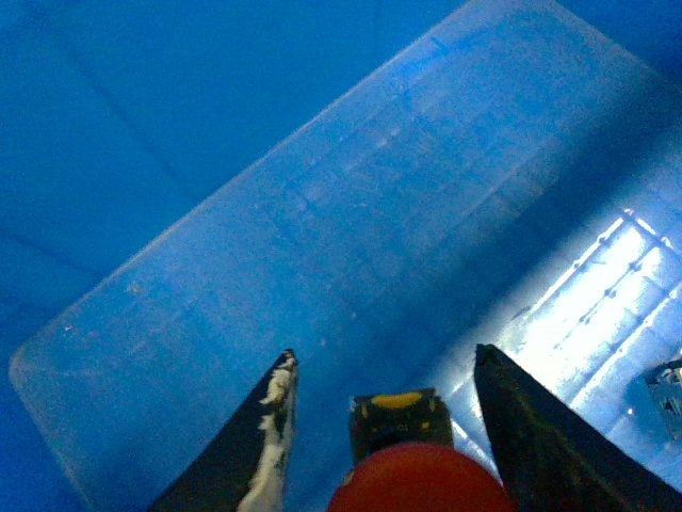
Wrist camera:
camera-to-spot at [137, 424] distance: 207 millimeters
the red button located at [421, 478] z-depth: 68 millimeters
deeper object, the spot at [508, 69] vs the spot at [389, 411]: The spot at [508, 69]
